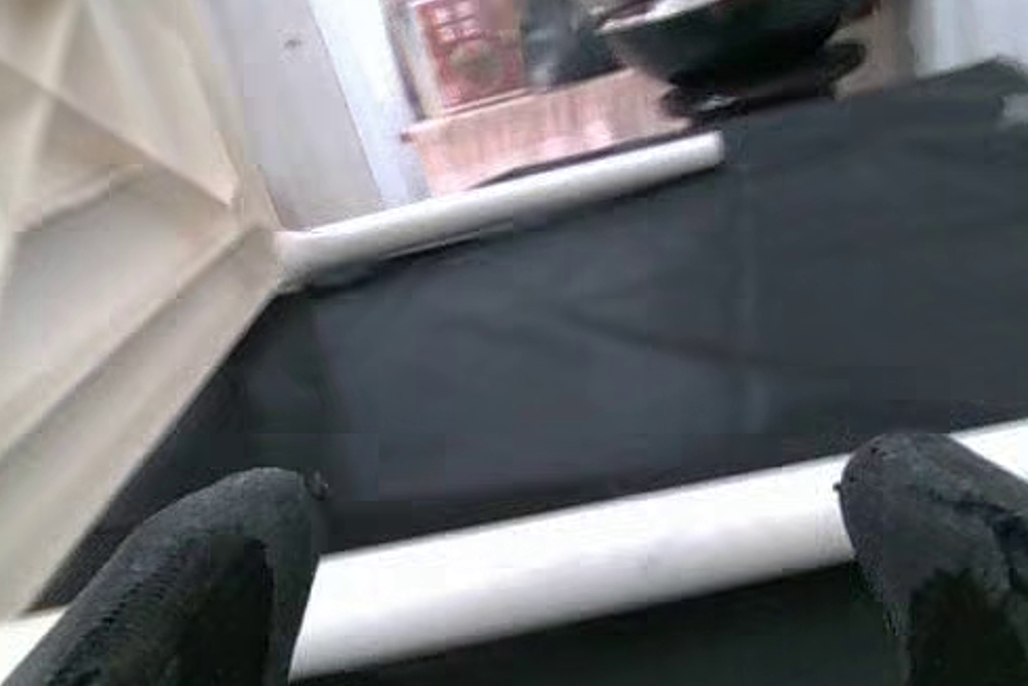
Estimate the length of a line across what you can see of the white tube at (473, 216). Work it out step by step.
Physical size ~ 35.8 cm
Endpoints: (281, 261), (722, 158)
Size in pixels = sqrt((722 - 281)**2 + (261 - 158)**2) = 453 px
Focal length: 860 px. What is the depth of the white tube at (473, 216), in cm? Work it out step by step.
Distance = focal length * physical size / size in pixels = 860 * 35.8 / 453 = 68.0 cm
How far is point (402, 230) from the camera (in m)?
0.687
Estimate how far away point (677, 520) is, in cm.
23.7
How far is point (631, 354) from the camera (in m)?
0.418
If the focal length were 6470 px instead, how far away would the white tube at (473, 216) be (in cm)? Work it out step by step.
Distance = focal length * physical size / size in pixels = 6470 * 35.8 / 453 = 511.3 cm
